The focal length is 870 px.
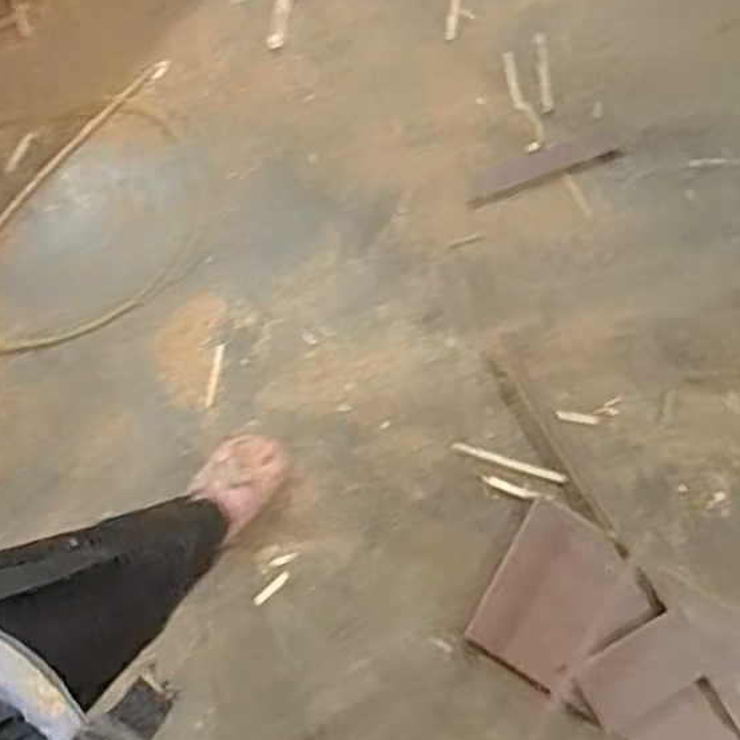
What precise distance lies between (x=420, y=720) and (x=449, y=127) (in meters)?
0.88

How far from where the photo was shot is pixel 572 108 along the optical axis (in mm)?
1439

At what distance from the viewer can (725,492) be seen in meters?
1.28

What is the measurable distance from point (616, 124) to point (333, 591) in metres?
0.86

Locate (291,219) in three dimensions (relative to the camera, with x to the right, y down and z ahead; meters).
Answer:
(-0.124, -0.238, 1.352)

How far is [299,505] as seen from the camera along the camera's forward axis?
1.25 m

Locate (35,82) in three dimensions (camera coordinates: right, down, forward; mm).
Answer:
(-558, -480, 1377)

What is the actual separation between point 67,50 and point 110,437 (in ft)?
2.19

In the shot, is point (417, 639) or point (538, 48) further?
point (538, 48)

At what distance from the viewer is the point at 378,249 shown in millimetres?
1347

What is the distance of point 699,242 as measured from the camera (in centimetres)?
140.5

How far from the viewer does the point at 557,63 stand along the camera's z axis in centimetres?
144.8

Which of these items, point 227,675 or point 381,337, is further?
point 381,337

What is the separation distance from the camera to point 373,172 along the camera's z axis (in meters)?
1.37

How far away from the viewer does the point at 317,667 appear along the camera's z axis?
1.19 meters

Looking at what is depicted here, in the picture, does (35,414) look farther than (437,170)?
No

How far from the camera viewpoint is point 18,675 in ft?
1.47

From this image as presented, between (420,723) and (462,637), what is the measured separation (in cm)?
11.9

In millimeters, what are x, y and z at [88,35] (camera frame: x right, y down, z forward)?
(-477, -569, 1403)

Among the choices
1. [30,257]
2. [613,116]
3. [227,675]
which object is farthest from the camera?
[613,116]

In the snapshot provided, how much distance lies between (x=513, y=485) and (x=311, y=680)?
0.38 metres

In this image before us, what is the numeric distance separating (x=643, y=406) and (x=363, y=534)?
45.1 cm

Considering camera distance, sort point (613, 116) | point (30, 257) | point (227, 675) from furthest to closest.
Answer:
point (613, 116) → point (30, 257) → point (227, 675)
